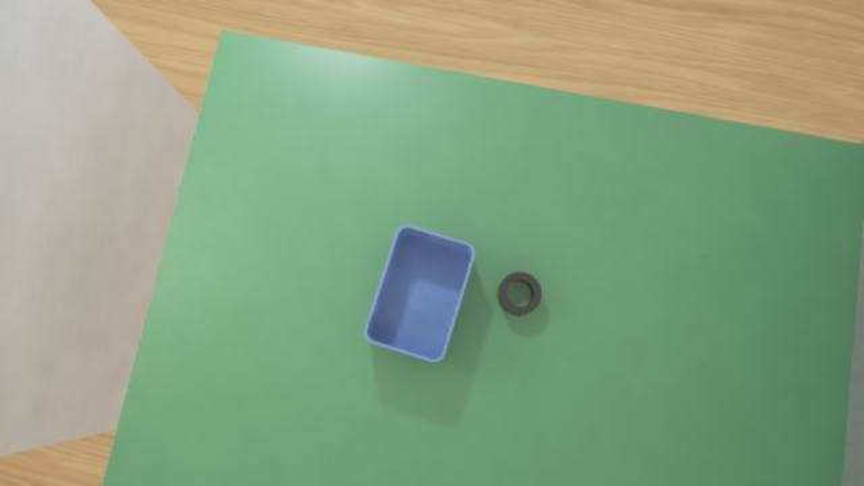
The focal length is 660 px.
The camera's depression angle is 80 deg.
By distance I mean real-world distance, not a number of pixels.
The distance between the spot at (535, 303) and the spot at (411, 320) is 5.9 inches.
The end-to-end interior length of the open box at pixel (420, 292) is 5.4 inches.
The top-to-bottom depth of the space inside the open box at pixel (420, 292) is 1.8 inches.
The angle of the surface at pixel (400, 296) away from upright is 90 deg.
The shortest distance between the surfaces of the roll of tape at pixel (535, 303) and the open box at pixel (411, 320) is 1.6 inches.
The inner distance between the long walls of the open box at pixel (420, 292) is 3.5 inches.
